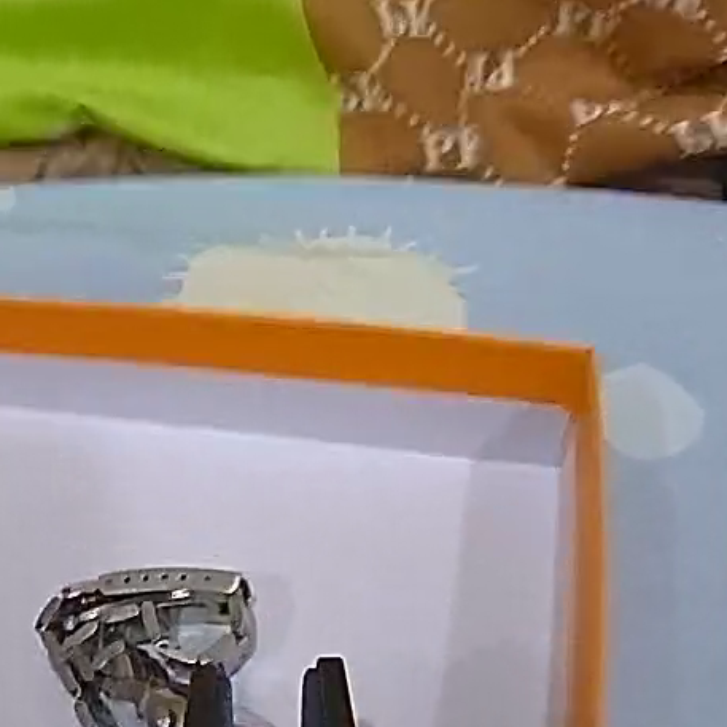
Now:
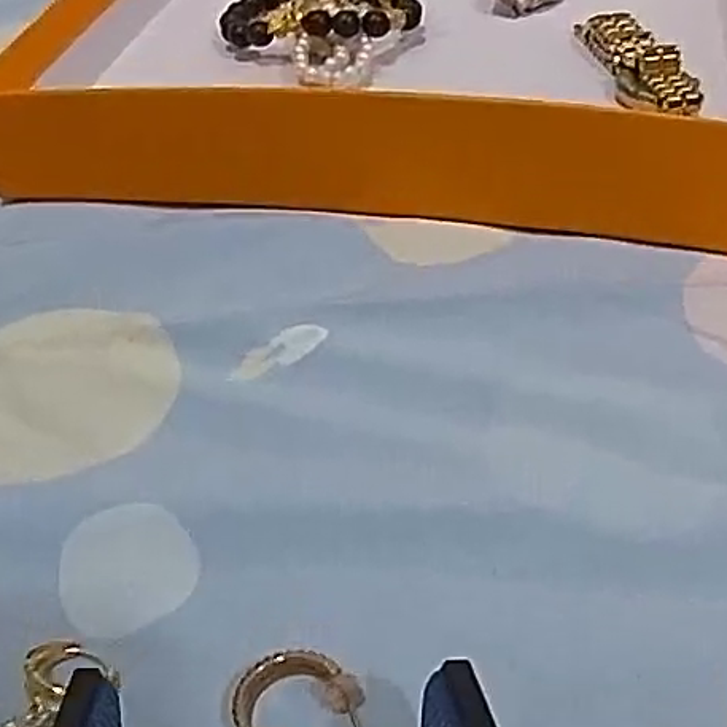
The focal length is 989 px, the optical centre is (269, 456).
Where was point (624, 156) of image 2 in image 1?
out of view
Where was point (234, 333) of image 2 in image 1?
out of view
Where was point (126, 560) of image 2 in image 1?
out of view
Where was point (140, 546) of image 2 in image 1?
out of view
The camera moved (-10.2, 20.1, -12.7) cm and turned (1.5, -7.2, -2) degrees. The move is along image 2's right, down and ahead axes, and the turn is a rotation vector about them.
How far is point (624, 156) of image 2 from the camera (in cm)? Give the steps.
Match in image 1: out of view, so can't triangulate
Estimated depth ≈ 18.0 cm
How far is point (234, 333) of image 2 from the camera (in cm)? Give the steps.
Match in image 1: out of view, so can't triangulate
Estimated depth ≈ 19.7 cm
